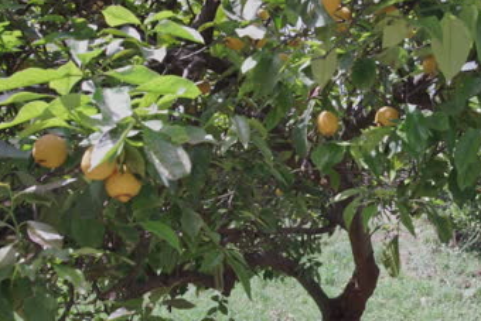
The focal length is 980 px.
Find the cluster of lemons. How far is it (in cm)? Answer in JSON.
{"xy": [99, 173], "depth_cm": 169.7}
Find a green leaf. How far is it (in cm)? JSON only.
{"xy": [33, 78], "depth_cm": 170.7}
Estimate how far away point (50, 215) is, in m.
2.041
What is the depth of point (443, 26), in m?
1.701
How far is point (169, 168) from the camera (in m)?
1.606
